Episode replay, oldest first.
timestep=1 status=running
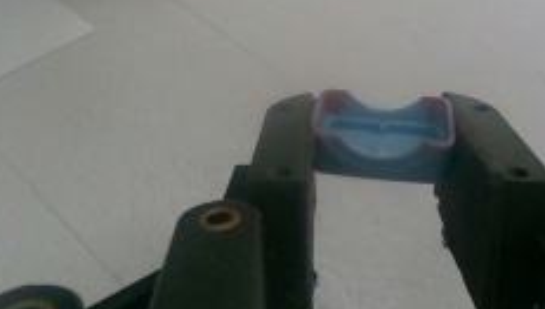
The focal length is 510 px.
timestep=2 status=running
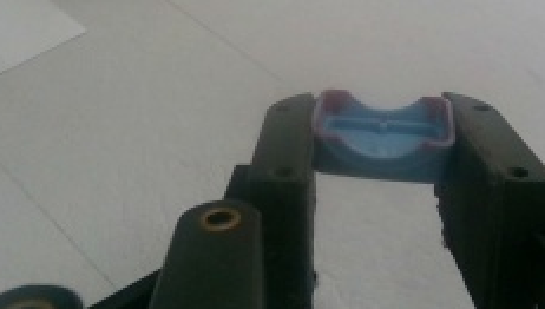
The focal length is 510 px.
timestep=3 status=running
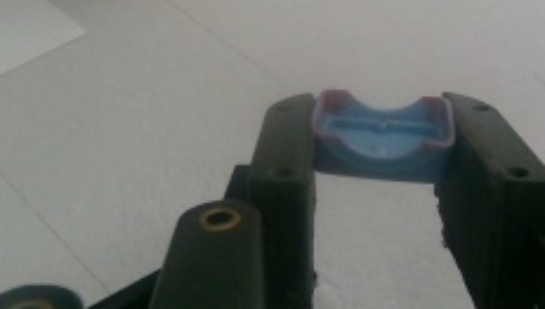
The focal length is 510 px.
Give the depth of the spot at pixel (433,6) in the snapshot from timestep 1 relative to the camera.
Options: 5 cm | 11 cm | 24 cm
24 cm
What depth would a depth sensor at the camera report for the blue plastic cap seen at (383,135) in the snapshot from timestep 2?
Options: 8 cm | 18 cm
8 cm
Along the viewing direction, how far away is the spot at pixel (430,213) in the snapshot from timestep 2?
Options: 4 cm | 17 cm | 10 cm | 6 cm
17 cm
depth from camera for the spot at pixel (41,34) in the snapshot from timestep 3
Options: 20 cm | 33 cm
20 cm
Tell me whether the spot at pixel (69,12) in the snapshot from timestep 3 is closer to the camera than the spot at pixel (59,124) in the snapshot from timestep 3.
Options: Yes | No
No
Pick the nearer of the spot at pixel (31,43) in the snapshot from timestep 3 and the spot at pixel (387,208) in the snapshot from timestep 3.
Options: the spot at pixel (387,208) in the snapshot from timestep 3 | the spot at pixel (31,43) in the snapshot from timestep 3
the spot at pixel (387,208) in the snapshot from timestep 3
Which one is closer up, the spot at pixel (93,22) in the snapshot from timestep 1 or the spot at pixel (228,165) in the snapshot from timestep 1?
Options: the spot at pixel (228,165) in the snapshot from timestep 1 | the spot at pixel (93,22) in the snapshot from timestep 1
the spot at pixel (228,165) in the snapshot from timestep 1
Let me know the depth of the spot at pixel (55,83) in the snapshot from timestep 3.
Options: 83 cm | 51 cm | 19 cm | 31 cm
19 cm
